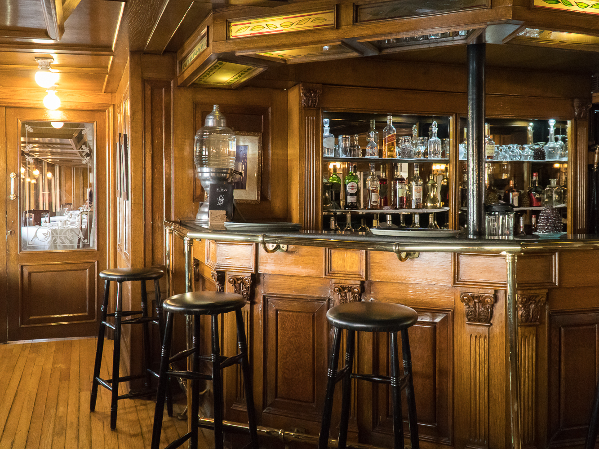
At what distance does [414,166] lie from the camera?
181 inches

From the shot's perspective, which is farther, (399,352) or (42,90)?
(42,90)

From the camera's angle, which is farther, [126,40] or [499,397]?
[126,40]

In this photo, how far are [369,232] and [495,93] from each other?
218 centimetres

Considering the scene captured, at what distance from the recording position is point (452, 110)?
14.5ft

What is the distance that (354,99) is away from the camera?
420 centimetres

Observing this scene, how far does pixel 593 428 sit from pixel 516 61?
2.94 metres

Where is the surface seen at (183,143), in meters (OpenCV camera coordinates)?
(-0.85, -0.60, 3.93)

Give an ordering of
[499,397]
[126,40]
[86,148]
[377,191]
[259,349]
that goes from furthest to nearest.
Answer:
[86,148] → [377,191] → [126,40] → [259,349] → [499,397]

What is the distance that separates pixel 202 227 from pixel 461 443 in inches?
70.7

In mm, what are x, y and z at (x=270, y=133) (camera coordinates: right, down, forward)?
(-227, -709, 4142)

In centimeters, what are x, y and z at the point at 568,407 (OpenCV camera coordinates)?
(129, 88, 259)

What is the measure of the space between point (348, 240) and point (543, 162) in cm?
309

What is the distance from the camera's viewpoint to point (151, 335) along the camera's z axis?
390cm

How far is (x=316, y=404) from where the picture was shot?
9.22 feet

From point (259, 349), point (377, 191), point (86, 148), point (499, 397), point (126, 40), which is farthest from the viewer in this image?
point (86, 148)

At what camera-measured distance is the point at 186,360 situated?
3973mm

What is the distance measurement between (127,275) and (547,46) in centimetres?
283

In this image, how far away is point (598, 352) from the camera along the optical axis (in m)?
2.62

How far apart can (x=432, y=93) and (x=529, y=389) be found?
2628 millimetres

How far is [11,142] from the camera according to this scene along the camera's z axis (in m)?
5.20

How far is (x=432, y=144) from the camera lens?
4501 millimetres
